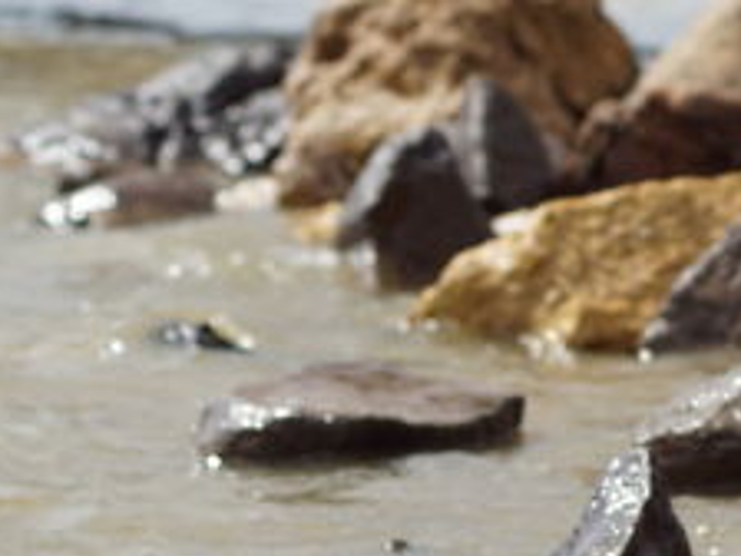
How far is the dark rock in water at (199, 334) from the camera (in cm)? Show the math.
Endpoints: (148, 334), (250, 347)
Physical size ~ 31.1 cm
Size in the image = sqrt((250 - 148)**2 + (347 - 334)**2) = 103 px
Focal length ~ 2890 px
Distance from the camera = focal length * physical size / size in the image = 2890 * 31.1 / 103 = 872.6 cm
